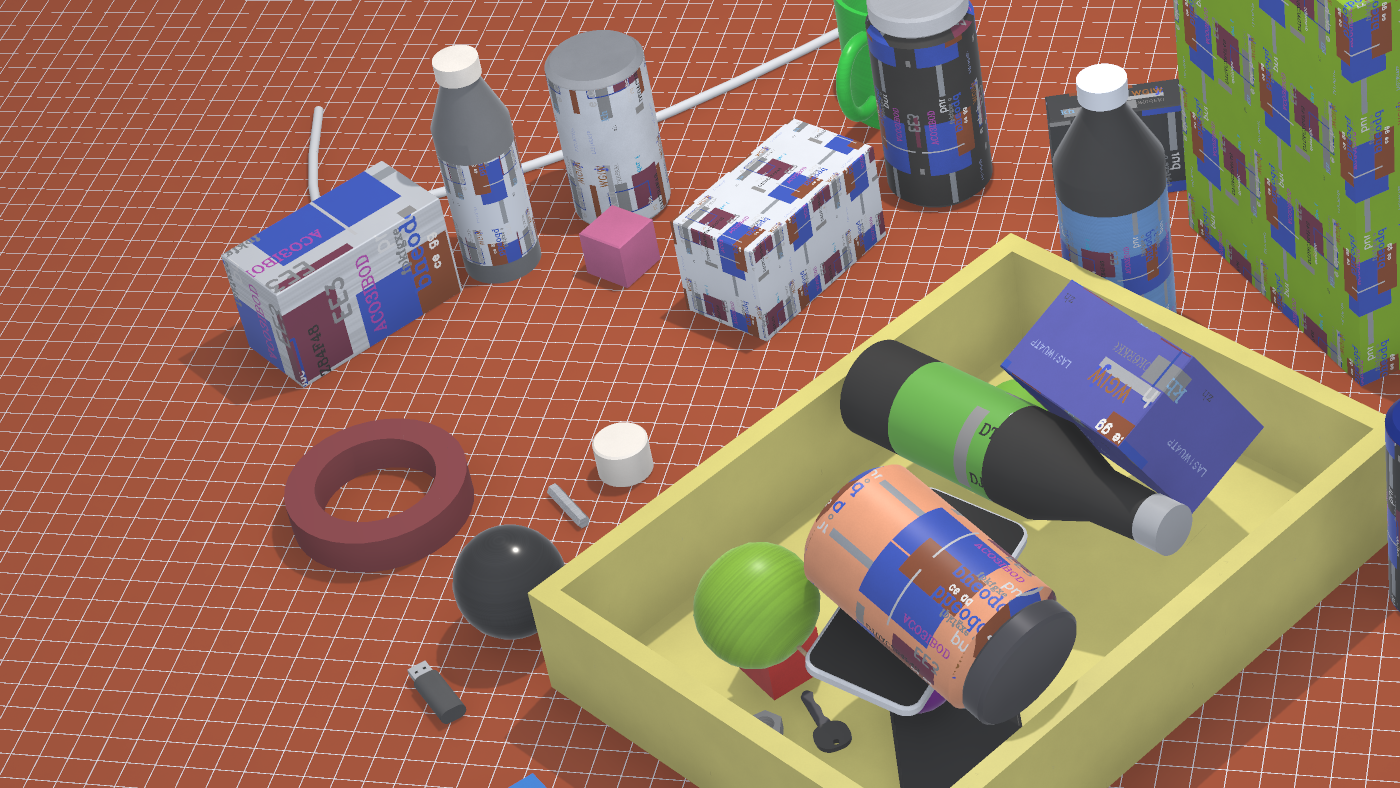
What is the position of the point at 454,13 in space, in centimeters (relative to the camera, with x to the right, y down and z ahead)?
(-18.2, -28.2, 246.2)

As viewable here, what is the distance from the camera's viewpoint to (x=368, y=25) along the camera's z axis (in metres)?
2.468

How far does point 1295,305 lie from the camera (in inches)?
80.12

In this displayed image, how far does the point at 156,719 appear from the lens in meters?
1.933

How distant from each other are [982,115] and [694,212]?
208 mm

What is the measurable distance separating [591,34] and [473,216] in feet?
0.477

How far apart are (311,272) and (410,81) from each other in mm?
329

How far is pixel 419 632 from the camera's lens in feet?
6.416

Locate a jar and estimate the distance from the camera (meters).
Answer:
(939, 593), 1.731 meters

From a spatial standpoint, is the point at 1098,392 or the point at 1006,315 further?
the point at 1006,315

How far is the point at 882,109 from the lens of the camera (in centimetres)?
215.7

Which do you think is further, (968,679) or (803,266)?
(803,266)

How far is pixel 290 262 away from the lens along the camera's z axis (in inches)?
83.57

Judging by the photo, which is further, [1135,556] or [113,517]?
[113,517]

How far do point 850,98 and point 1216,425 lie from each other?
19.00 inches

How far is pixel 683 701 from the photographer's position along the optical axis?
70.08 inches

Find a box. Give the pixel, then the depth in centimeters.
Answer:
(342, 273), 212.7 centimeters

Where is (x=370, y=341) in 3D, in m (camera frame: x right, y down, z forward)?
(-0.215, -0.034, 2.168)

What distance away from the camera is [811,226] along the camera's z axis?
6.915ft
